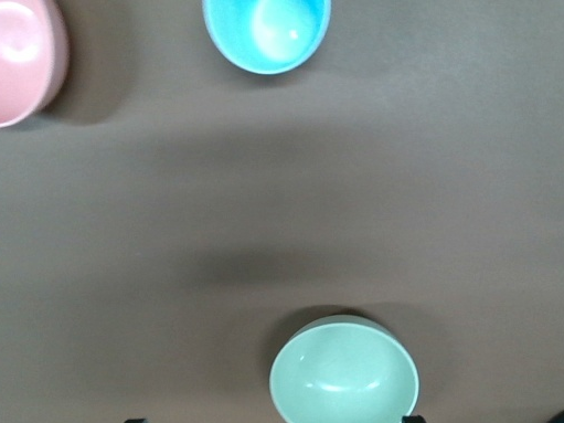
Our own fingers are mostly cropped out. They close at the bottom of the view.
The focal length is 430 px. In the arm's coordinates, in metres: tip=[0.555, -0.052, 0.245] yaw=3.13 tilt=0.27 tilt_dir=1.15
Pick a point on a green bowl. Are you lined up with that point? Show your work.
Green bowl: pixel (344, 383)
Going straight down, the gripper lands at: (320, 236)
Offset right in the image ~ 0.027 m
Offset up in the image ~ -0.152 m
Image right, in the arm's axes = (cos(yaw), sin(yaw)) = (cos(3.13), sin(3.13)) = (-1.000, 0.012)
Image up, in the arm's axes = (-sin(yaw), cos(yaw)) = (-0.012, -1.000)
Move = offset right * image right + offset up * image up = 0.027 * (-1.000, 0.012) + (-0.152) * (-0.012, -1.000) = (-0.025, 0.152) m
Goal = tip + move = (0.555, -0.052) + (-0.025, 0.152) = (0.530, 0.100) m
Length of the move = sqrt((-0.025)**2 + 0.152**2) = 0.154 m
Lined up (within 0.02 m)? 0.154 >= 0.02, so no
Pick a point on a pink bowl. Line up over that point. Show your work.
Pink bowl: pixel (9, 50)
Going straight down, the gripper lands at: (320, 236)
Offset right in the image ~ -0.253 m
Offset up in the image ~ 0.157 m
Image right, in the arm's axes = (cos(yaw), sin(yaw)) = (cos(3.13), sin(3.13)) = (-1.000, 0.012)
Image up, in the arm's axes = (-sin(yaw), cos(yaw)) = (-0.012, -1.000)
Move = offset right * image right + offset up * image up = -0.253 * (-1.000, 0.012) + 0.157 * (-0.012, -1.000) = (0.251, -0.160) m
Goal = tip + move = (0.555, -0.052) + (0.251, -0.160) = (0.806, -0.212) m
Length of the move = sqrt(0.251**2 + (-0.160)**2) = 0.298 m
Lined up already (within 0.02 m)? 0.298 >= 0.02, so no
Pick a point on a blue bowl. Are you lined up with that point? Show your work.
Blue bowl: pixel (264, 35)
Going straight down, the gripper lands at: (320, 236)
Offset right in the image ~ -0.044 m
Offset up in the image ~ 0.164 m
Image right, in the arm's axes = (cos(yaw), sin(yaw)) = (cos(3.13), sin(3.13)) = (-1.000, 0.012)
Image up, in the arm's axes = (-sin(yaw), cos(yaw)) = (-0.012, -1.000)
Move = offset right * image right + offset up * image up = -0.044 * (-1.000, 0.012) + 0.164 * (-0.012, -1.000) = (0.042, -0.165) m
Goal = tip + move = (0.555, -0.052) + (0.042, -0.165) = (0.597, -0.217) m
Length of the move = sqrt(0.042**2 + (-0.165)**2) = 0.170 m
Lined up (within 0.02 m)? 0.170 >= 0.02, so no
